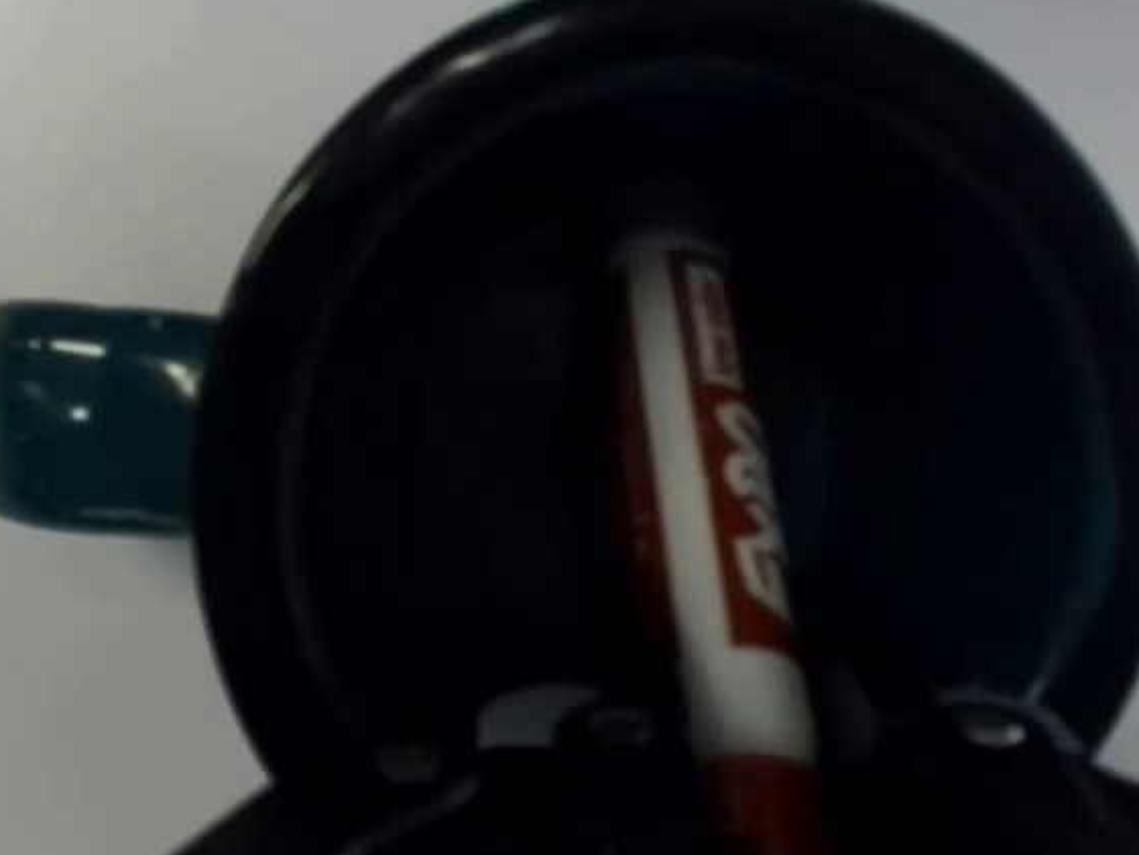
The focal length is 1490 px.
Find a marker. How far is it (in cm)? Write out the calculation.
Position in the image: (686, 457)
Edge pixels: (672, 634), (789, 610)
Span in the image = sqrt((789 - 672)^2 + (634 - 610)^2) = 119 px
True span ≈ 1.2 cm
Distance = focal length * true span / span in the image = 1490 * 1.2 / 119 = 15.0 cm
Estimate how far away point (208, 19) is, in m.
0.228
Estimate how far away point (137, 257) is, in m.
0.231
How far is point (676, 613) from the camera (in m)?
0.150
